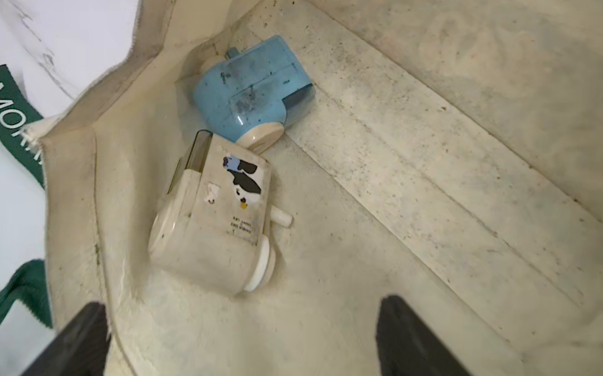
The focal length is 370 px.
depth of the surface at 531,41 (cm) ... 24.2
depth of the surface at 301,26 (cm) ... 32.4
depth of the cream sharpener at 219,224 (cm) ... 23.2
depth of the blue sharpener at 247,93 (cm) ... 27.6
